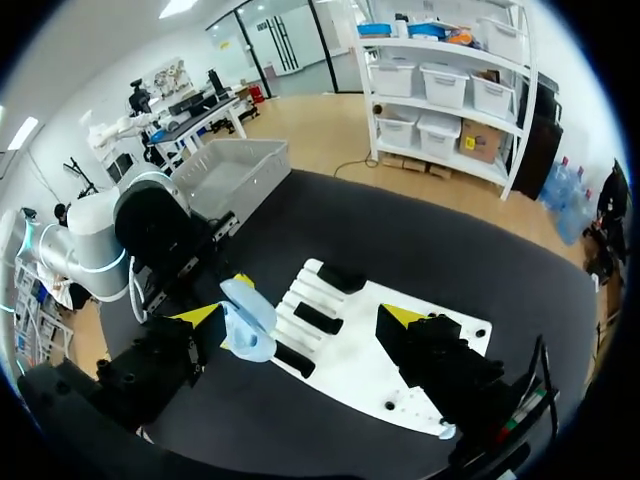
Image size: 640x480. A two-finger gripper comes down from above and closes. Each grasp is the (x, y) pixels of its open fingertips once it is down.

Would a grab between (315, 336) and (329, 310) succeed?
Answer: Yes

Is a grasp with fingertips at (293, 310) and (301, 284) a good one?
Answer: No

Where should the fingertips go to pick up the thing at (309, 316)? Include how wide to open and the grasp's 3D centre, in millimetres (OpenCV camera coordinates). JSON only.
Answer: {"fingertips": [[311, 335], [328, 308]], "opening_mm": 42, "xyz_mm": [16, 112, 251]}

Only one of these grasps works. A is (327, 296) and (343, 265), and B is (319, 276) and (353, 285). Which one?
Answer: A

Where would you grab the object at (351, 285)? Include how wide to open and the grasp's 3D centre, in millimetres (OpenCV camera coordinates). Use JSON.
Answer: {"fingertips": [[334, 298], [349, 269]], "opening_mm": 47, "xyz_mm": [46, 67, 275]}

